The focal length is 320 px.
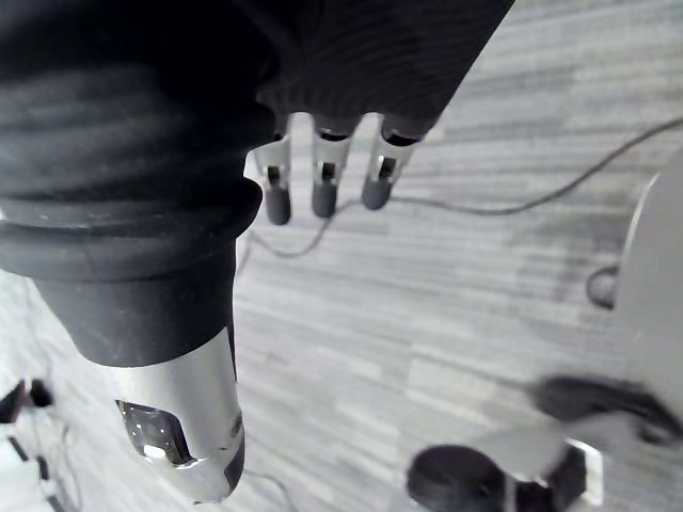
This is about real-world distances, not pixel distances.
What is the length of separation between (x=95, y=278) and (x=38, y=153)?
2.0cm

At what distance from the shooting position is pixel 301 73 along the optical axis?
0.203ft

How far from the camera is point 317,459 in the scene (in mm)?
871

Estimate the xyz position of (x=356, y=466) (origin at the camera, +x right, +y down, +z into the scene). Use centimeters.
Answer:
(6.1, 48.8, 79.3)

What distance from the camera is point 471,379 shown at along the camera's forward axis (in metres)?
0.617

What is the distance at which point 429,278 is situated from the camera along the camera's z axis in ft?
2.138

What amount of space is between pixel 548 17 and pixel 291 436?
3.565 ft

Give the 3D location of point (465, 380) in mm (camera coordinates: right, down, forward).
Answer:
(258, 216, 623)

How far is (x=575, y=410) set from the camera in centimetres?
52.0

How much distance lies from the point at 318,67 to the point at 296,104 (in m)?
0.011

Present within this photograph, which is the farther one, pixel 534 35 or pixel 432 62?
pixel 534 35

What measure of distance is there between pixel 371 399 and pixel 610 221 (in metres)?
0.569

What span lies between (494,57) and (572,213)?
0.304 meters

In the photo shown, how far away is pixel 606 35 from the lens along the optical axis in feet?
1.546

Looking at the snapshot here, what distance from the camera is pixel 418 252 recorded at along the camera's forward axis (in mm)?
663

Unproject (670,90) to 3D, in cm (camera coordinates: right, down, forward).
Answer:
(47.2, -24.9, 43.3)

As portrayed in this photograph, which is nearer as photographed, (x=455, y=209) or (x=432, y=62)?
(x=432, y=62)

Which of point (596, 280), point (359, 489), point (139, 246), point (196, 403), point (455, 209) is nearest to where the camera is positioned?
point (139, 246)

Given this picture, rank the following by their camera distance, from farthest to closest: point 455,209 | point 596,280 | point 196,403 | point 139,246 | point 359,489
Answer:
1. point 359,489
2. point 455,209
3. point 596,280
4. point 196,403
5. point 139,246

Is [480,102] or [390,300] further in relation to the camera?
[390,300]

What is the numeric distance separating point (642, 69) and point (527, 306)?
1.257 ft

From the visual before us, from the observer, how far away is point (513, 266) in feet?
1.843

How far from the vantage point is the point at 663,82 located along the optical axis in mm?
437
